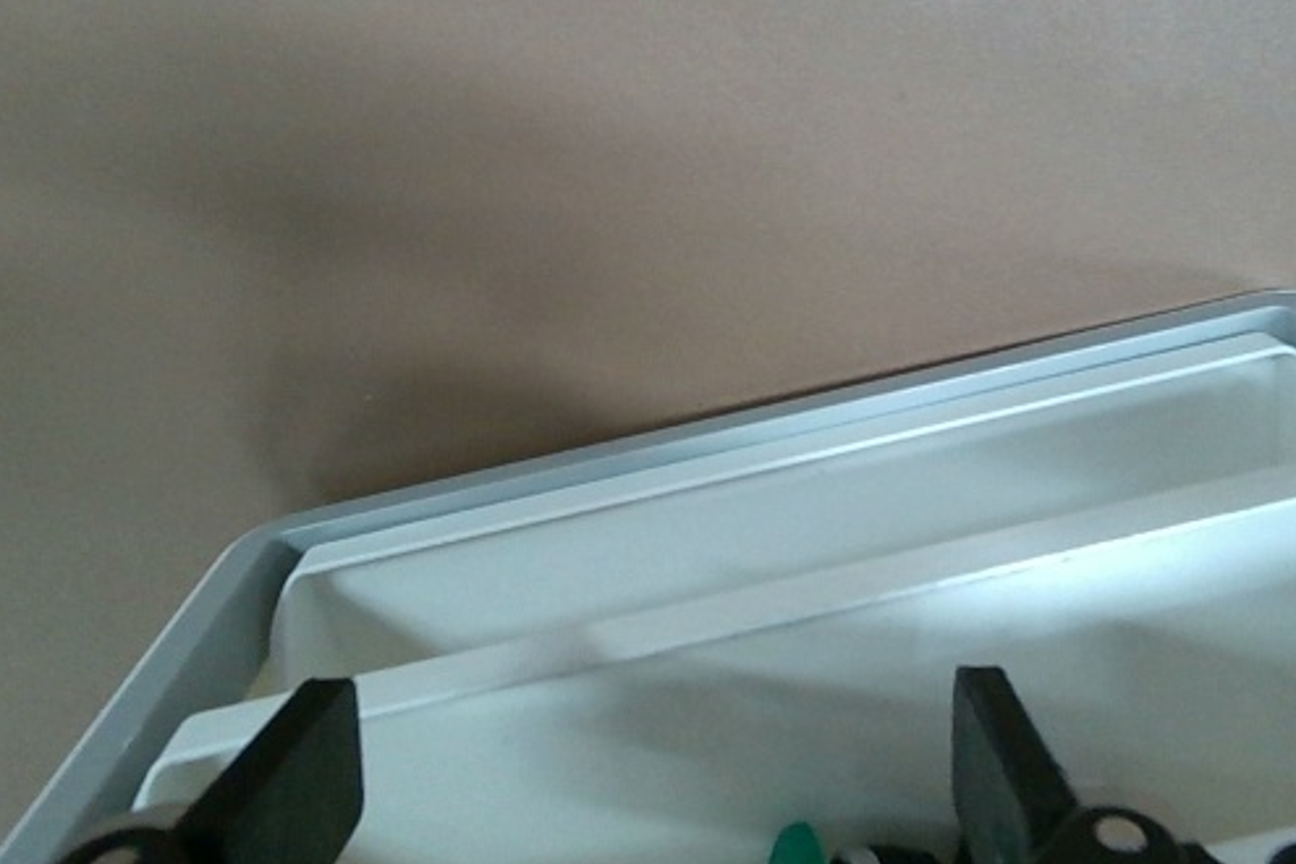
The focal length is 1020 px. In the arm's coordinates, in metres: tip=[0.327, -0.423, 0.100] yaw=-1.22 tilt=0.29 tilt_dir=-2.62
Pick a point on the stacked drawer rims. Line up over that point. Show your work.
Stacked drawer rims: pixel (930, 551)
Where the gripper would land: (664, 629)
Error right in the image ≈ 0.048 m
Error up in the image ≈ 0.010 m
Image right, in the arm's axes = (cos(yaw), sin(yaw)) = (cos(-1.22), sin(-1.22)) = (0.344, -0.939)
Image up, in the arm's axes = (-sin(yaw), cos(yaw)) = (0.939, 0.344)
Move = error right × image right + error up × image up = 0.048 × (0.344, -0.939) + 0.010 × (0.939, 0.344) = (0.026, -0.042) m
Goal = tip + move = (0.327, -0.423) + (0.026, -0.042) = (0.353, -0.465) m
Distance to move = √(0.026² + (-0.042)²) = 0.049 m
Lined up already (within 0.02 m)? 0.049 ≥ 0.02, so no
